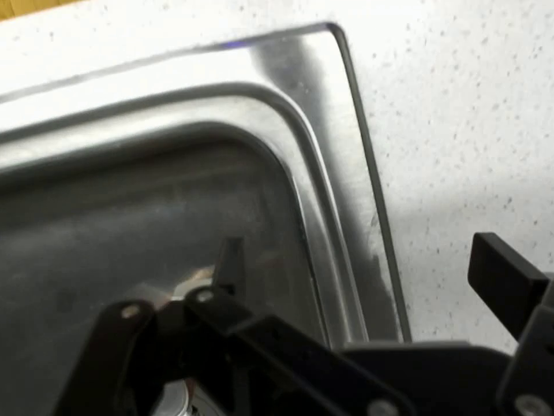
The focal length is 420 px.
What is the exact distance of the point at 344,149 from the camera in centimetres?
25.9

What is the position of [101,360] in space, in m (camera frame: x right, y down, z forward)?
(-0.038, 0.033, 0.092)

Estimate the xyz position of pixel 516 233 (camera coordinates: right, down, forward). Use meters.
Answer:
(0.156, 0.016, 0.276)

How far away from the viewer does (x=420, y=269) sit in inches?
11.03

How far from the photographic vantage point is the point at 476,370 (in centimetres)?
9.0

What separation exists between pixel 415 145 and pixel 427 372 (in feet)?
0.670

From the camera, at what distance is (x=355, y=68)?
0.264 metres

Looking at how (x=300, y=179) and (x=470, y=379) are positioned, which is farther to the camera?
(x=300, y=179)

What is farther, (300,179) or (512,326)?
(300,179)

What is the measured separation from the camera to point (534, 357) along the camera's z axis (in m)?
0.084

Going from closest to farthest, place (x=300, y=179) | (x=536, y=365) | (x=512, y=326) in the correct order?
(x=536, y=365), (x=512, y=326), (x=300, y=179)

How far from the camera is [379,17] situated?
10.25 inches

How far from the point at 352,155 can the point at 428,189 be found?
58 mm

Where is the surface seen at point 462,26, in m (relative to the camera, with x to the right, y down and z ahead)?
(0.114, -0.111, 0.261)

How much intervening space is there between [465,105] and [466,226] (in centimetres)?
7.7

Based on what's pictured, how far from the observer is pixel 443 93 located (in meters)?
0.267

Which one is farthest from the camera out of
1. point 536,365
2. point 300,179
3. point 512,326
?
point 300,179

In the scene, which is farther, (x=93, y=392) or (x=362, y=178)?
(x=362, y=178)

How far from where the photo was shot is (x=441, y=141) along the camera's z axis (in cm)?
27.1

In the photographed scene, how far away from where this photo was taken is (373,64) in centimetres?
26.4

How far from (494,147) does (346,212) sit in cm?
10.5

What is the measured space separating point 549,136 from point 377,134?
0.359ft

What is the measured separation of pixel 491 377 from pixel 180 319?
7.6 centimetres
